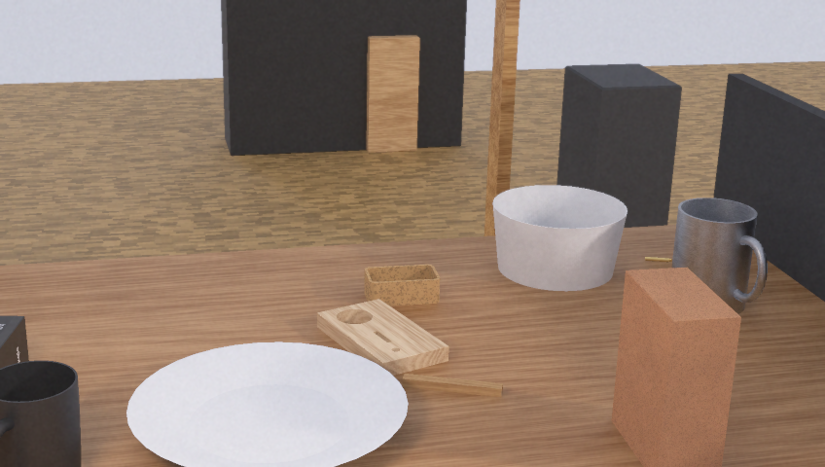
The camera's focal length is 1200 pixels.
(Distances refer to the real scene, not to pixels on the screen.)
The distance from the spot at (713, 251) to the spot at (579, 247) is 14.7 centimetres.
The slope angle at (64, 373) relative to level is 89°.
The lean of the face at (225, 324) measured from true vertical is 90°.
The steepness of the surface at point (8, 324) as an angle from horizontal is 0°.
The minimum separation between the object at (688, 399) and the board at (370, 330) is 18.4 centimetres.
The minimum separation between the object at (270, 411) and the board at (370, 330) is 1.7 centimetres.
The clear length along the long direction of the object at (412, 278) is 7.3 centimetres.
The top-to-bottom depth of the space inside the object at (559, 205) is 7.3 centimetres.
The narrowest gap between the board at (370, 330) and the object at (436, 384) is 1.6 centimetres.
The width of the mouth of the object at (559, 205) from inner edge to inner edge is 15.4 centimetres.
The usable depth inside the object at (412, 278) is 2.5 centimetres.
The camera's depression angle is 20°.
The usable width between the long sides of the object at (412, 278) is 4.0 centimetres.
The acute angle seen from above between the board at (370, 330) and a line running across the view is 58°.
